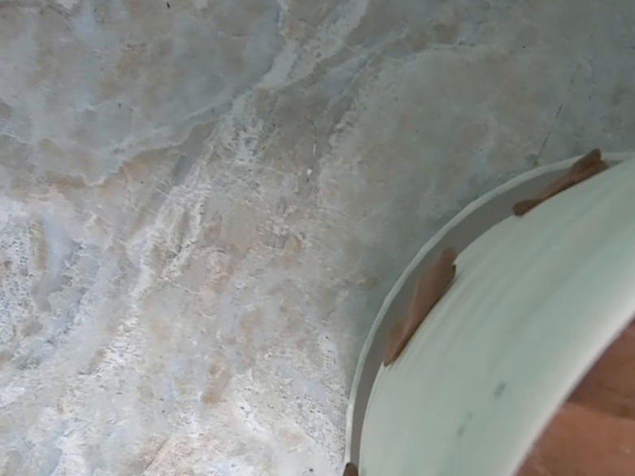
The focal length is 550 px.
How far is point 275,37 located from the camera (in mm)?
238

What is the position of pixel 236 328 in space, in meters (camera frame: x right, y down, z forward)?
(-0.033, 0.037, 0.232)

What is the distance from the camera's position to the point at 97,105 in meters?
0.24

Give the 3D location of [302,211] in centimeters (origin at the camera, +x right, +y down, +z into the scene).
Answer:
(-0.5, -0.9, 23.3)

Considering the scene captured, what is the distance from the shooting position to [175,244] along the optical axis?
237mm

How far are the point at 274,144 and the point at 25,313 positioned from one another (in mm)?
123

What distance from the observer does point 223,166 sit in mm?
237

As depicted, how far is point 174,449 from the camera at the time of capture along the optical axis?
23.2 cm

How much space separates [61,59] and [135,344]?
111 millimetres

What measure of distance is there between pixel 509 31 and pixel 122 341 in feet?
0.66

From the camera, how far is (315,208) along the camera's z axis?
232 millimetres

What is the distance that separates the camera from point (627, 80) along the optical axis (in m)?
0.22

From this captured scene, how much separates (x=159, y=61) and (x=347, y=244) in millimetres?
102

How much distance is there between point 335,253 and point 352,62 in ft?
0.24

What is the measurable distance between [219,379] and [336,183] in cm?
9.1

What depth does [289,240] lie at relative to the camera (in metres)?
0.23

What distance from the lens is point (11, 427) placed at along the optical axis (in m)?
0.24

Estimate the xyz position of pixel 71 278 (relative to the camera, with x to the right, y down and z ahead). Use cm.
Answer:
(-10.1, 1.8, 24.0)
